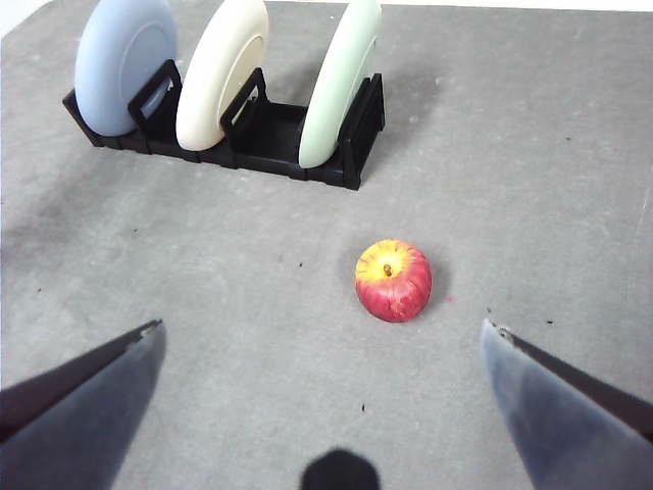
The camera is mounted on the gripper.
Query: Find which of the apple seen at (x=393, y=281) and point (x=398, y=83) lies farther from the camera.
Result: point (x=398, y=83)
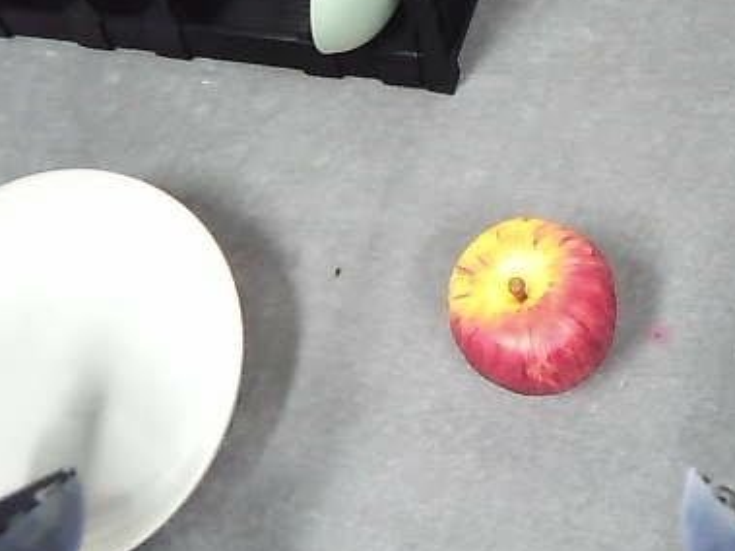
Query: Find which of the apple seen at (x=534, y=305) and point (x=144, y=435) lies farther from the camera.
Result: point (x=144, y=435)
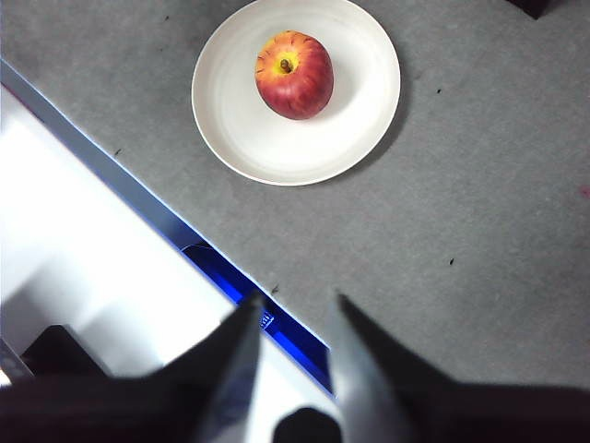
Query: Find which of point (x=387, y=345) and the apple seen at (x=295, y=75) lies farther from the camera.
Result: the apple seen at (x=295, y=75)
